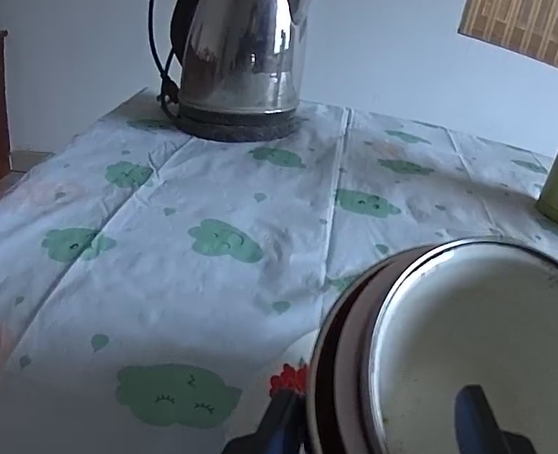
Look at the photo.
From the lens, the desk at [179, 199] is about 39 centimetres away.
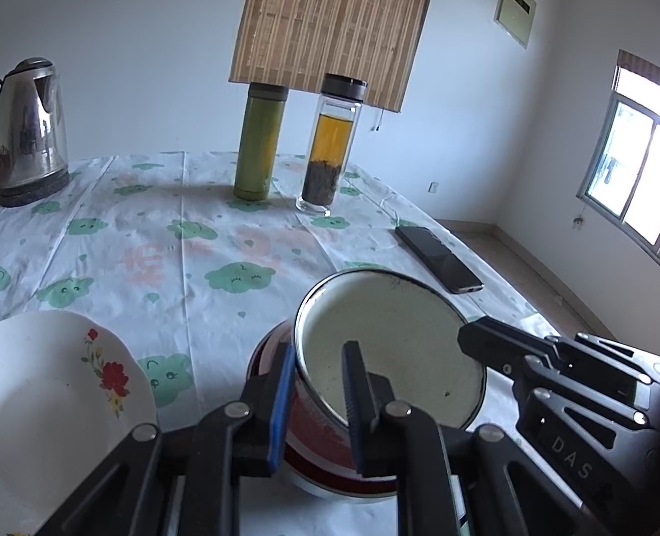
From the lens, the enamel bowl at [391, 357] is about 18 centimetres away.
